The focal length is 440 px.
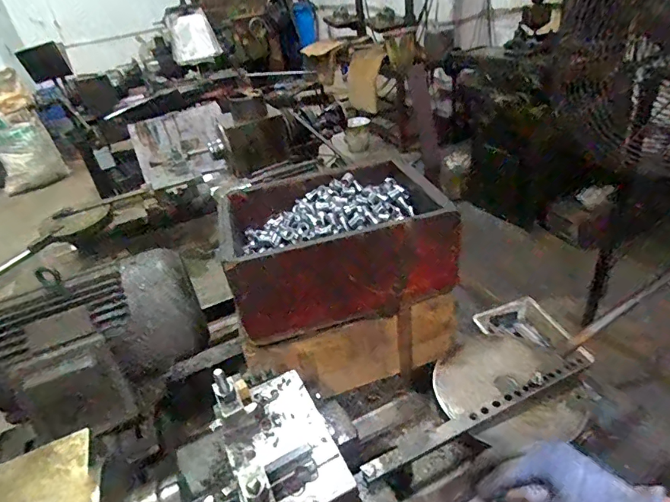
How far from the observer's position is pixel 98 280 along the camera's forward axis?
26.07 inches

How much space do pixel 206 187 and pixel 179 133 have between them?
164.9cm

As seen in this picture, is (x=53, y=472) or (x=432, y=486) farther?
(x=432, y=486)

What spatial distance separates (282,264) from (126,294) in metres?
0.243

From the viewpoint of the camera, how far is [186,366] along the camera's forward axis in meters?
0.900

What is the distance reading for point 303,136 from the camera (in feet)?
4.444

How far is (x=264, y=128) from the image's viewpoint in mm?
1334

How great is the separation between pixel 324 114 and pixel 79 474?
1.222 metres

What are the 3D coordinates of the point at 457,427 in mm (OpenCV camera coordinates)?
(148, 212, 526)

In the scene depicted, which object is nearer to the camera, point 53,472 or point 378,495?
point 53,472

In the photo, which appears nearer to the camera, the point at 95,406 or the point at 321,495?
the point at 321,495

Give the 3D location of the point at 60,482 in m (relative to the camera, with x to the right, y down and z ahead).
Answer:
(-0.242, 0.205, 0.384)

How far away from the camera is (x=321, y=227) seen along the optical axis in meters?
0.701

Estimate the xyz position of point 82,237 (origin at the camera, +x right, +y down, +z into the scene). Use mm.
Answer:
(-716, -37, 1234)

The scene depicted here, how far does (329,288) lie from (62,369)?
1.219 ft

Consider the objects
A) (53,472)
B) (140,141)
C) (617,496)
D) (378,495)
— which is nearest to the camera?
(617,496)

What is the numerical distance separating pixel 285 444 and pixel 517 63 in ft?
7.832

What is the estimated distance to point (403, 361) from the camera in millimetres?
770

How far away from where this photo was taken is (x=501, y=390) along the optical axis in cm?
57.3

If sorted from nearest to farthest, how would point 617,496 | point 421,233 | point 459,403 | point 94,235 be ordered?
point 617,496
point 459,403
point 421,233
point 94,235

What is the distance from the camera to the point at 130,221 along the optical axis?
1226 millimetres

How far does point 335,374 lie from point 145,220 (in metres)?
0.783

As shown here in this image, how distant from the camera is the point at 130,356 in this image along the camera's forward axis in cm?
63.3
